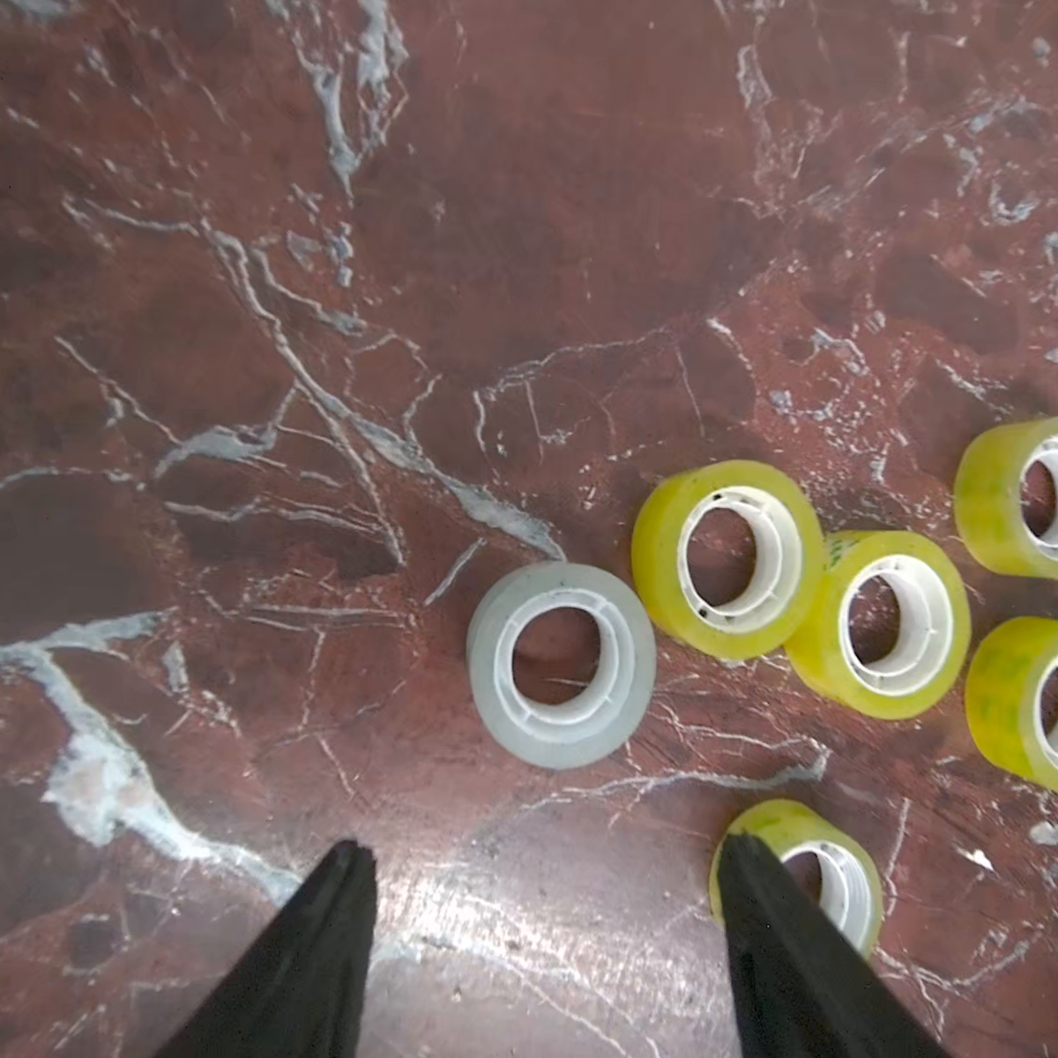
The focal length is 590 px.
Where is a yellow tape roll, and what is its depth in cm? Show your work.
Location: (738, 629)
Endpoints: (697, 648), (755, 462)
Size in pixels = sqrt((755 - 697)^2 + (648 - 462)^2) = 195 px
Actual size ≈ 4.7 cm
Depth = focal length * actual size / size in pixels = 590 * 4.7 / 195 = 14.2 cm
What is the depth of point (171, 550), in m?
0.143
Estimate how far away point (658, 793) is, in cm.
16.7
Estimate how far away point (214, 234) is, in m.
0.146
